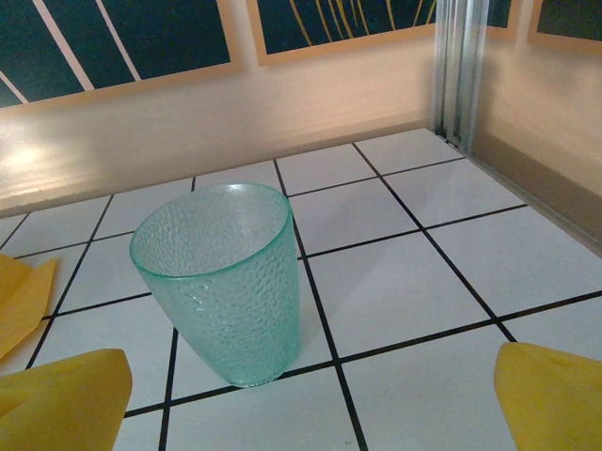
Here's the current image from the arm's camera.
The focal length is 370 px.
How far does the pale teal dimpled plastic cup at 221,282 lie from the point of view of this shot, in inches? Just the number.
5.9
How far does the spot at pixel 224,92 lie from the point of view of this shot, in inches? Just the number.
17.3
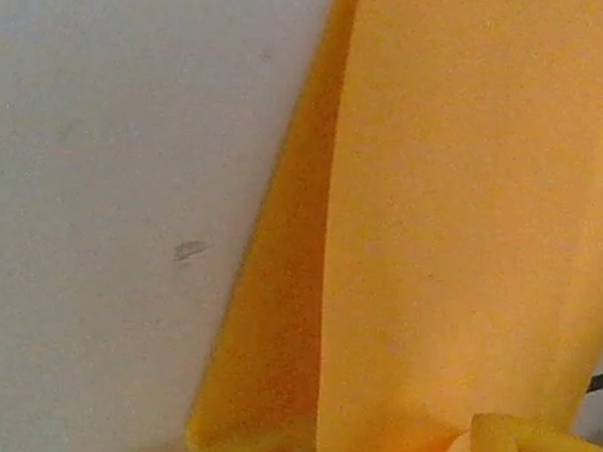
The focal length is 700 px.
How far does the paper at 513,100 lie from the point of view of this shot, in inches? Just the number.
4.1
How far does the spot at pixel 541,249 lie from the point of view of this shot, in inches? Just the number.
4.7
